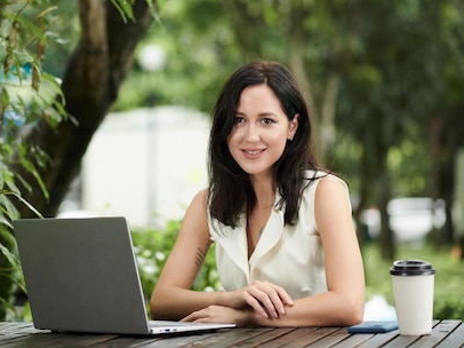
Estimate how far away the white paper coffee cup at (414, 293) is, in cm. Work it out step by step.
Endpoints: (412, 259), (412, 335)
Real size ≈ 19.6 cm
Size in pixels = 335 − 259 = 76 px
Focal length ≈ 1180 px
Depth = focal length × real size / size in pixels = 1180 × 19.6 / 76 = 304.3 cm
